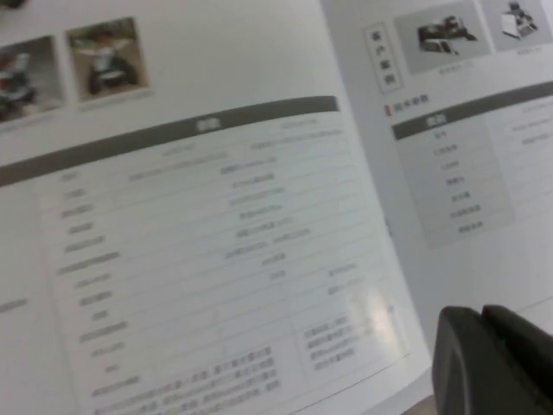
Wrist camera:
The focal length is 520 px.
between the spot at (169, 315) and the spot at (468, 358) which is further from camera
the spot at (169, 315)
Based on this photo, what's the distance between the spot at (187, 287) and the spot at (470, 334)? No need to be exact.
around 134 millimeters
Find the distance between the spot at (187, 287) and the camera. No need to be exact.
around 210 millimeters
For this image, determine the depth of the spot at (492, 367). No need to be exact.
around 84 millimeters
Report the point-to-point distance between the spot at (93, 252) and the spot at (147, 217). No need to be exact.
around 25 millimeters
